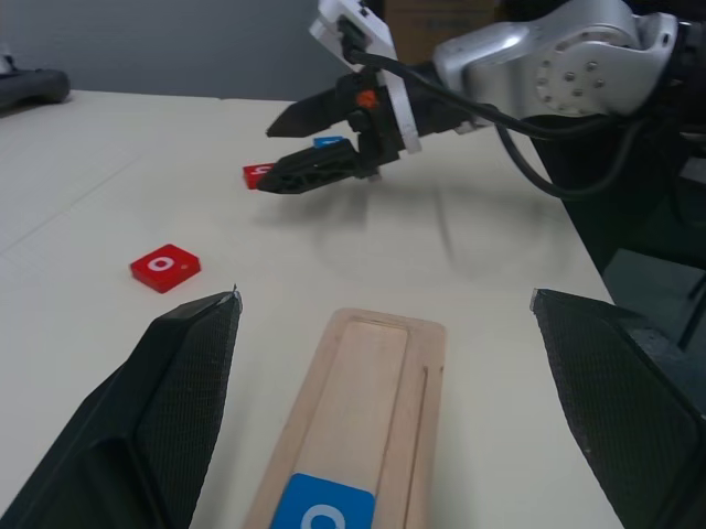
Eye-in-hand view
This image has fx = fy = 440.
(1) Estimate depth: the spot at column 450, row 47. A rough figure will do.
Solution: From the lens, the spot at column 450, row 47 is about 11 in away.
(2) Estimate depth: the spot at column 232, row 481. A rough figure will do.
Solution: From the lens, the spot at column 232, row 481 is about 6 in away.
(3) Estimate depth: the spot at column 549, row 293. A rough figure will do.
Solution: From the lens, the spot at column 549, row 293 is about 4 in away.
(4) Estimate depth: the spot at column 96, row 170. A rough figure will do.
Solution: From the lens, the spot at column 96, row 170 is about 15 in away.
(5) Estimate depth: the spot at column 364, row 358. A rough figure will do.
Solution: From the lens, the spot at column 364, row 358 is about 8 in away.
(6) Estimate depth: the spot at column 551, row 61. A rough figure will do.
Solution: From the lens, the spot at column 551, row 61 is about 10 in away.
